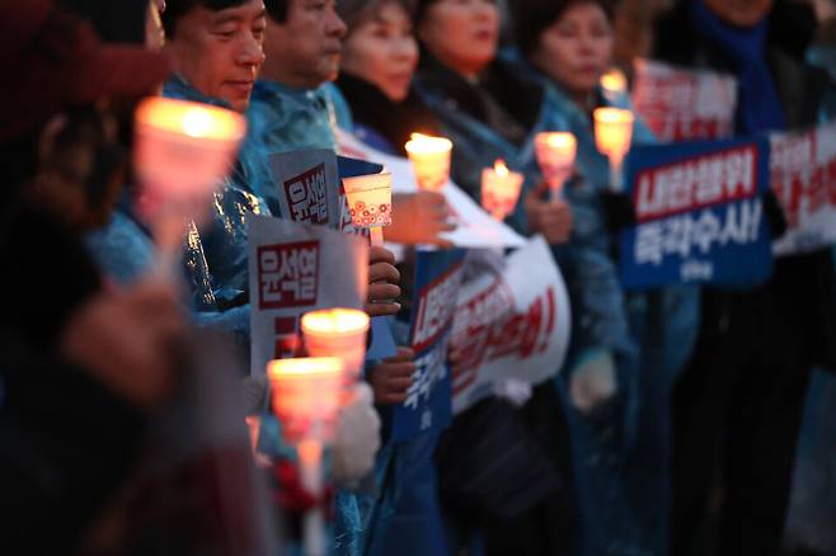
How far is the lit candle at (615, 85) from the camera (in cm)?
1175.0
